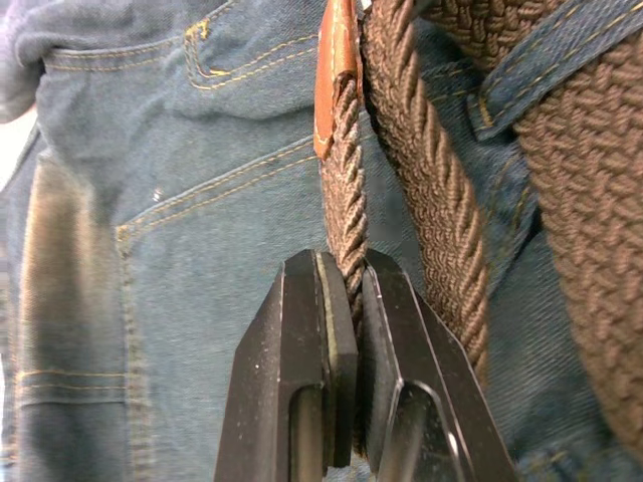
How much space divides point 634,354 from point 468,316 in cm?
3.5

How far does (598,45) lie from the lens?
0.287 ft

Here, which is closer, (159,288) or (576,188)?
(576,188)

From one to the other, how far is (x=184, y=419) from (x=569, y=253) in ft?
0.548

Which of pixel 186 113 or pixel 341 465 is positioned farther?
pixel 186 113

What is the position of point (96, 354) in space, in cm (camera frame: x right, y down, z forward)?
(-11.7, 6.1, 20.9)

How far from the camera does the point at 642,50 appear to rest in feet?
0.278

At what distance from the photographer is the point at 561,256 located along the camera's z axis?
0.096 metres

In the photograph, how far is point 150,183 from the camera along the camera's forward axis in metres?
0.204

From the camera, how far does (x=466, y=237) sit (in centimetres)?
8.3

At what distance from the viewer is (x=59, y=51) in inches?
9.22

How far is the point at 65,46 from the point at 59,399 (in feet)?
0.651

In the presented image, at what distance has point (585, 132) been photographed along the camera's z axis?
0.300 ft

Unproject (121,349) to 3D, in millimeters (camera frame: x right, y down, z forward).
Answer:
(-102, 57, 205)

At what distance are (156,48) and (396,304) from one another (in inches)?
7.76

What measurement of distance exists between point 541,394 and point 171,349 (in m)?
0.153

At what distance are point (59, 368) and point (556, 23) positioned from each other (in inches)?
10.00

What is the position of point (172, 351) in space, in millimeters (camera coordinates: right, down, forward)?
(-69, 53, 186)

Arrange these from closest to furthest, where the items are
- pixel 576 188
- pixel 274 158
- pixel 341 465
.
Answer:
1. pixel 341 465
2. pixel 576 188
3. pixel 274 158

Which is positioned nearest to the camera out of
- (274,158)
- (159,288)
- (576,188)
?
(576,188)

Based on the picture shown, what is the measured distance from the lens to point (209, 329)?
174mm

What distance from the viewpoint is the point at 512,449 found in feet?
0.351

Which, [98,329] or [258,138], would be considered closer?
[258,138]
